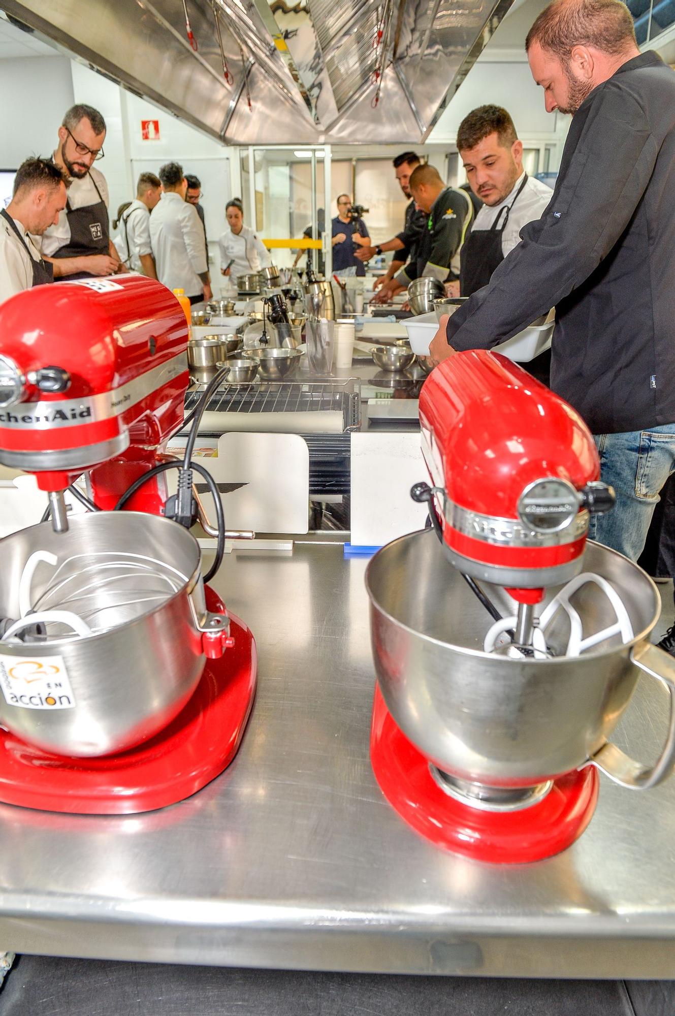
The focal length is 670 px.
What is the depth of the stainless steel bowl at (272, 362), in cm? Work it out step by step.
Edges: (243, 354), (302, 354)
Actual size ≈ 14.1 cm
Size in the image = 302 − 243 = 59 px
Distance from the camera = focal length × actual size ÷ size in the image = 670 × 14.1 ÷ 59 = 160.1 cm
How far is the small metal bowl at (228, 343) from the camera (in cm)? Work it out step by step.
Edges: (202, 339), (242, 339)
Actual size ≈ 11.9 cm
Size in the image = 242 − 202 = 40 px
Distance from the camera = focal length × actual size ÷ size in the image = 670 × 11.9 ÷ 40 = 199.3 cm
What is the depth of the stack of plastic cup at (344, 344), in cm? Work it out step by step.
Edges: (344, 319), (344, 369)
Actual size ≈ 13.7 cm
Size in the image = 369 − 319 = 50 px
Distance from the camera = focal length × actual size ÷ size in the image = 670 × 13.7 ÷ 50 = 183.6 cm
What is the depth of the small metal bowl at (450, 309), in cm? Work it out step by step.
Edges: (436, 316), (468, 298)
Actual size ≈ 9.7 cm
Size in the image = √((468 − 436)² + (316 − 298)²) = 37 px
Distance from the camera = focal length × actual size ÷ size in the image = 670 × 9.7 ÷ 37 = 175.6 cm
